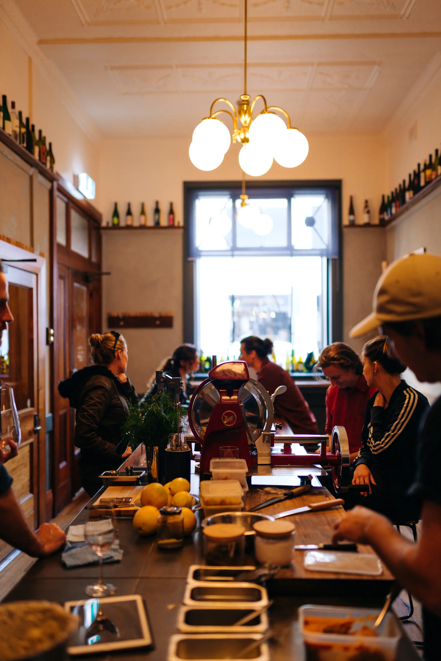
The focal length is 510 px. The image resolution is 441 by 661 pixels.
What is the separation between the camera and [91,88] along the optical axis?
195 inches

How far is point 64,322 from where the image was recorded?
5.05 m

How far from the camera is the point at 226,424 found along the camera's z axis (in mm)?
2088

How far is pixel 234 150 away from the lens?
621cm

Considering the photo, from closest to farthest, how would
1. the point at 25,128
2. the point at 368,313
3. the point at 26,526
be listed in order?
1. the point at 26,526
2. the point at 25,128
3. the point at 368,313

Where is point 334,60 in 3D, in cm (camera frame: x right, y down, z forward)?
(99, -235, 447)

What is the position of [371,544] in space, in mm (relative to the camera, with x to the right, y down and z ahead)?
(327, 463, 1111)

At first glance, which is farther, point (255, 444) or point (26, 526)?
point (255, 444)

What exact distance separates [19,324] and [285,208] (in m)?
3.90

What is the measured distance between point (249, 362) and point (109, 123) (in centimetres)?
328

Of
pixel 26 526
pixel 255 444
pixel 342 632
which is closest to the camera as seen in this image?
pixel 342 632

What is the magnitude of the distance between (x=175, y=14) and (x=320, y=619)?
4073 mm

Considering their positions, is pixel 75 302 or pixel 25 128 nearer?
pixel 25 128

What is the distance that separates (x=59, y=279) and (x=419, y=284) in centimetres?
431

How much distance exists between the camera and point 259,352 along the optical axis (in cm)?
457

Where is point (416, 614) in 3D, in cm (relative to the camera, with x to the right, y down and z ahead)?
(106, 153, 277)

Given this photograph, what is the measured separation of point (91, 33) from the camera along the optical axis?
159 inches

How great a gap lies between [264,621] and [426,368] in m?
0.62

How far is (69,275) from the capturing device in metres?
5.14

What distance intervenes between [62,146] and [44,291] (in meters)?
1.66

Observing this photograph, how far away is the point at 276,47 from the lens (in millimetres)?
4266

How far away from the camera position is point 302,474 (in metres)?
2.18
